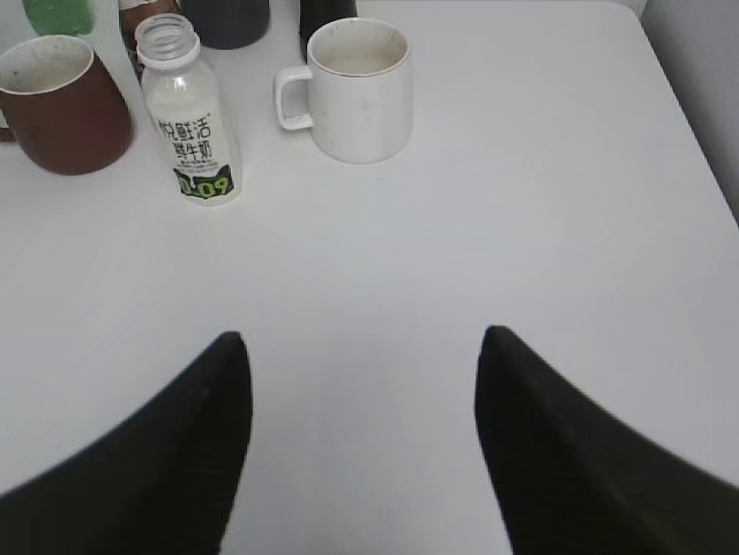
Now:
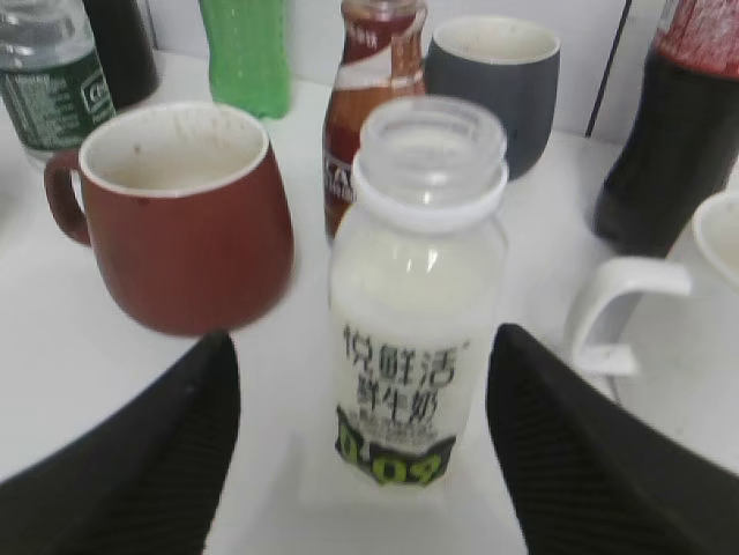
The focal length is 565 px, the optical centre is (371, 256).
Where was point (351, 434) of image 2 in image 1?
[183, 178]
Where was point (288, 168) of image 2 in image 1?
[109, 64]
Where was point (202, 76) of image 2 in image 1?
[17, 13]
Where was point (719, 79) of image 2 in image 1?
out of view
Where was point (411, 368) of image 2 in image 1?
[191, 130]
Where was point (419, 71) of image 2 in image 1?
out of view
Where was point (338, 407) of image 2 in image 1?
[174, 169]
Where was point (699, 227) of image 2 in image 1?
[312, 45]
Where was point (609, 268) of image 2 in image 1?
[278, 74]
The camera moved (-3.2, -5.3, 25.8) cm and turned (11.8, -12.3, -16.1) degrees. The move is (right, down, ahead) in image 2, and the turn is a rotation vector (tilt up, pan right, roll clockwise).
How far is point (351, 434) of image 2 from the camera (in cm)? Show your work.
Match in image 1: (183, 178)
Lens distortion: small
With the camera's turn undone = (183, 178) rotated by (-11.8, 12.3, 16.1) degrees = (322, 265)
Shift in y = 265 − 434 = -169 px
Pixels from centre = 265 − 256 = 9 px
Depth = (focal length × move down − pixels from centre × move ahead) / shift = (565 × (-5.3) − 9 × 25.8) / (-169) = (-2994.5 − 232.2) / (-169) = -3226.7 / (-169) = 19.1 cm
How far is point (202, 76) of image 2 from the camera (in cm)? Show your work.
Match in image 1: (17, 13)
Lens distortion: small
With the camera's turn undone = (17, 13) rotated by (-11.8, 12.3, 16.1) degrees = (236, 97)
Shift in x = 236 − 202 = 34 px
Pixels from centre = 236 − 371 = -135 px
Depth = (focal length × move right − pixels from centre × move ahead) / shift = (565 × (-3.2) − (-135) × 25.8) / 34 = (-1808 − (-3483)) / 34 = 1675 / 34 = 49.3 cm
